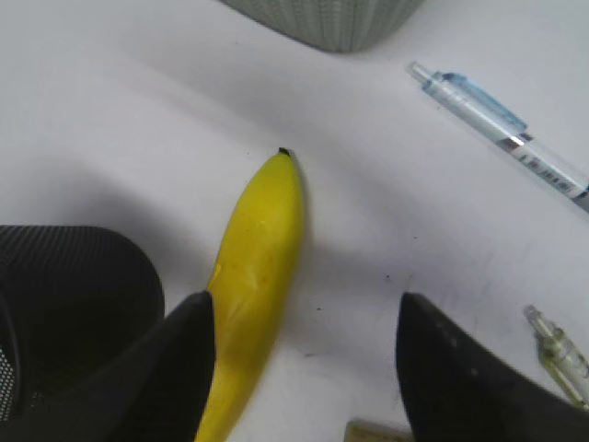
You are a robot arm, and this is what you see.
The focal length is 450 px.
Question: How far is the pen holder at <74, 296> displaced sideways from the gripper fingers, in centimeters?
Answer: left 7.1 cm

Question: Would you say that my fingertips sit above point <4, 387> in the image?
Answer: yes

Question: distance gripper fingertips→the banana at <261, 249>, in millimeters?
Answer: 70 mm

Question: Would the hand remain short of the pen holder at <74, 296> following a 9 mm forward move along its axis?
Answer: yes

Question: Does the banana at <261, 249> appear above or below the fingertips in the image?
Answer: above

